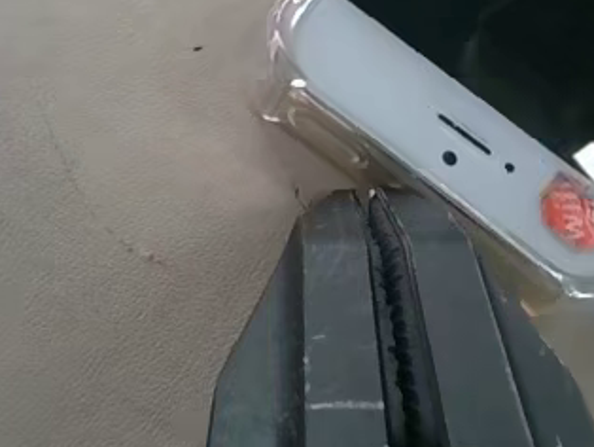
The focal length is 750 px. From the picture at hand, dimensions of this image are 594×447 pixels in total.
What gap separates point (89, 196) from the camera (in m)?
0.098

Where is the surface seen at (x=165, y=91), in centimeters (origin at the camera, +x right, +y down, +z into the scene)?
(-1.9, -1.9, 10.5)

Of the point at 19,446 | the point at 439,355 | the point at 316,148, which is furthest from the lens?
the point at 316,148

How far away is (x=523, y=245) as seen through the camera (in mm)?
104

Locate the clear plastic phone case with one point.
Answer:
(294,91)

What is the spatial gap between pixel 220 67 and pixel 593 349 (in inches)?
2.68

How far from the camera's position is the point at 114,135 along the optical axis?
0.101 m

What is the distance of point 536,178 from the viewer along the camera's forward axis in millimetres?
106

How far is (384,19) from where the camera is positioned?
104 mm

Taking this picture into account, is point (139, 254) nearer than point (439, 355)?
No

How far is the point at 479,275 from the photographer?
0.247ft

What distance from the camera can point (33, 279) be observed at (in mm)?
93

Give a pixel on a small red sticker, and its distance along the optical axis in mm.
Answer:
(570, 213), 106 mm

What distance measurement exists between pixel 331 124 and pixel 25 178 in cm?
4.0

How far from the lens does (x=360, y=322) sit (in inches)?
2.67

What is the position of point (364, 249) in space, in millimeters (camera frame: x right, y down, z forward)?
(7, 3, 83)

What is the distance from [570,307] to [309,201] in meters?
0.040

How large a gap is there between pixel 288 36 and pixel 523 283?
0.048m
